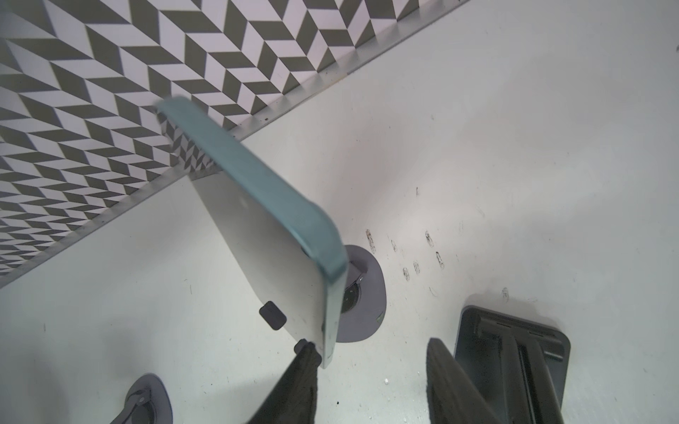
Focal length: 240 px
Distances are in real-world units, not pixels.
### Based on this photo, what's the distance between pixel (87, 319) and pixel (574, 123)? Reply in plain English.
approx 0.60 meters

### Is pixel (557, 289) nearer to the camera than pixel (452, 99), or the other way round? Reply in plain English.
Pixel (557, 289) sits closer.

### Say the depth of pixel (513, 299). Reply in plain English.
Roughly 0.18 meters.

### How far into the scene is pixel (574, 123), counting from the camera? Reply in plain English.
The camera is 0.18 meters from pixel (574, 123).

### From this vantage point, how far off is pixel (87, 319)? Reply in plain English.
Approximately 0.33 meters.

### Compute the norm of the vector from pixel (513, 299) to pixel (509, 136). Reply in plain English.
I get 0.12 meters.

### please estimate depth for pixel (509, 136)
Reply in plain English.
Approximately 0.19 meters.

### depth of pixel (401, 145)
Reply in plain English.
The depth is 0.22 meters.

